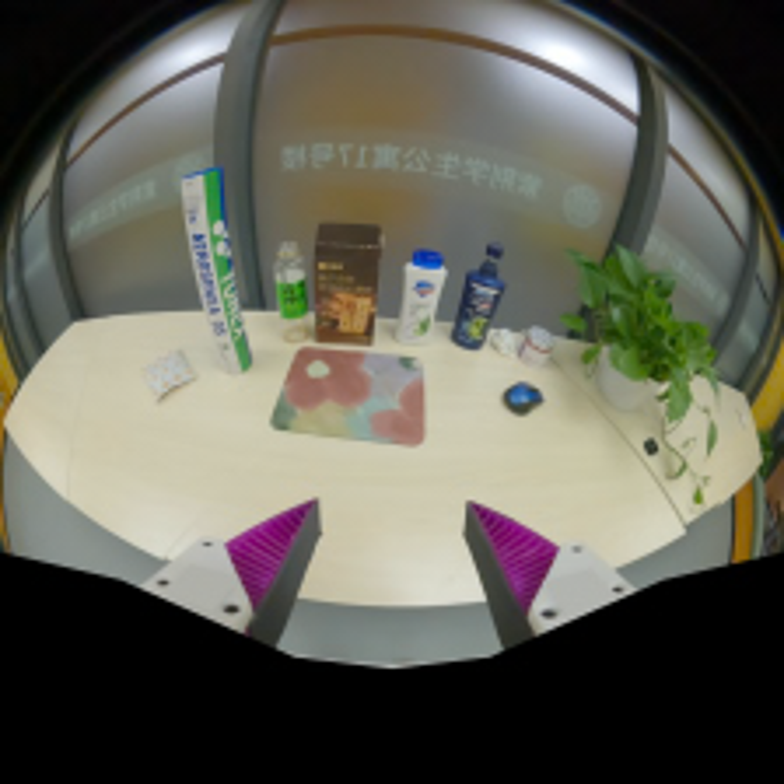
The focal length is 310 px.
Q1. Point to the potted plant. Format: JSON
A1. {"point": [649, 334]}

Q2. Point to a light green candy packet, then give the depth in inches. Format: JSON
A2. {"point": null, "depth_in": null}

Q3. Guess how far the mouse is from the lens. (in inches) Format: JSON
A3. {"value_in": 20.9}

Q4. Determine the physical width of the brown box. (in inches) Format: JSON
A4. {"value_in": 4.3}

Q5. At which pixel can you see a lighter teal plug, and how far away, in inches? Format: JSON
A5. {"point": null, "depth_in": null}

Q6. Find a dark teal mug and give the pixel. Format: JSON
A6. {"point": null}

